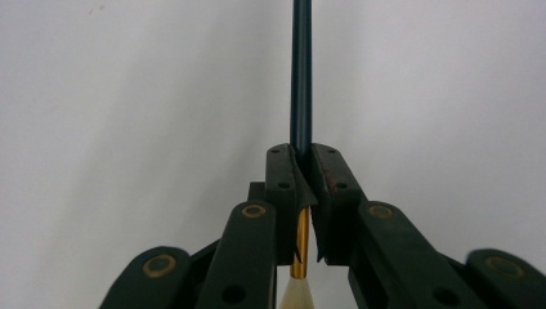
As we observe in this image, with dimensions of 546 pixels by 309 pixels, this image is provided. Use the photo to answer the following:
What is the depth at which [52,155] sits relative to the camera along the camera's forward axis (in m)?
0.161

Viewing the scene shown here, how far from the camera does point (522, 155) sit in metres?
0.145

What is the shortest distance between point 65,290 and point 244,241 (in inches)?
6.84

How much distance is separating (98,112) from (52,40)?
4.7 centimetres

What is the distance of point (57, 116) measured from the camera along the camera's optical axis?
0.159 meters

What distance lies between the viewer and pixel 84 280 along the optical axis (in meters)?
0.167

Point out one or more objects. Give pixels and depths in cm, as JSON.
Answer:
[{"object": "brush", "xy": [300, 77], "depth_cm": 8.8}]

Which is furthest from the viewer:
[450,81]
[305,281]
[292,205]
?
[450,81]

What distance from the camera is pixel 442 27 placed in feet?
0.464

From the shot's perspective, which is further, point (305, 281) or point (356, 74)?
point (356, 74)

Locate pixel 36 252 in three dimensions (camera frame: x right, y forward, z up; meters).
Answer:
(-0.143, 0.167, -0.059)

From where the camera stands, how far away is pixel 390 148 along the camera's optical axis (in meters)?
0.149

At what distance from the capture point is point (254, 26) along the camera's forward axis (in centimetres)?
14.7

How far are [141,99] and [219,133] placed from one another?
0.048 m

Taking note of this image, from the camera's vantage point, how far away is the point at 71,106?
15.8 cm

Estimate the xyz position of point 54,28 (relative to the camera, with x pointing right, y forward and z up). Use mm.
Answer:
(-122, 155, 70)

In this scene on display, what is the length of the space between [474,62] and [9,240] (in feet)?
0.924

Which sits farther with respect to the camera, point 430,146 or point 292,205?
point 430,146
